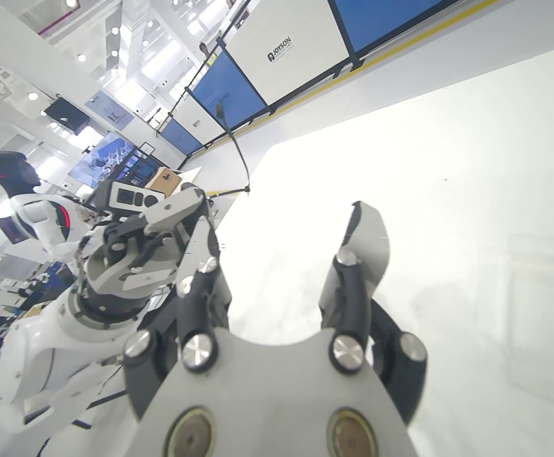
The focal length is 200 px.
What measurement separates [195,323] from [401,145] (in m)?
0.41

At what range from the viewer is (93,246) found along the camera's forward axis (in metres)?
0.20

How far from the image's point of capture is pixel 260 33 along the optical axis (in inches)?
95.35

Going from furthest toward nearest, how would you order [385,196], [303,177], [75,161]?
[75,161] > [303,177] > [385,196]

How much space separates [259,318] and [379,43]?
2.90 m

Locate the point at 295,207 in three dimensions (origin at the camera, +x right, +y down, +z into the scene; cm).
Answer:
(0.9, -1.5, 44.9)

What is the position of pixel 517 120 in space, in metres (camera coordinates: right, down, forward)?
(0.300, -0.125, 0.254)

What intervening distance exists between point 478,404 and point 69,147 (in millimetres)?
6103

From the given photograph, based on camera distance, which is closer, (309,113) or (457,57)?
(457,57)

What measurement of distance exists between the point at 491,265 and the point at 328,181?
288 millimetres

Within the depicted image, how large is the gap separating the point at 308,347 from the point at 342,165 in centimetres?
40.7

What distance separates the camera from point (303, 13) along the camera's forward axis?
2.11m

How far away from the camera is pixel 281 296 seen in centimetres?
34.6

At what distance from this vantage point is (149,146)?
454.3cm

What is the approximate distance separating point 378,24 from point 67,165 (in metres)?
5.86

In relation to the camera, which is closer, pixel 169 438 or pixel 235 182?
pixel 169 438

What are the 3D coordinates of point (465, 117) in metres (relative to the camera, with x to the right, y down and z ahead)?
(0.275, -0.152, 0.303)

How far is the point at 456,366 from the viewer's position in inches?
7.00

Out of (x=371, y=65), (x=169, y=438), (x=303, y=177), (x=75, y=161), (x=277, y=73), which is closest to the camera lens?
(x=169, y=438)

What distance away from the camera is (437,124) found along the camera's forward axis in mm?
329

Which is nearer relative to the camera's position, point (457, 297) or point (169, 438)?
point (169, 438)

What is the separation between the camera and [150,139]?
15.006 feet

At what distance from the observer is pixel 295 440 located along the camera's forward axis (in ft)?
0.15
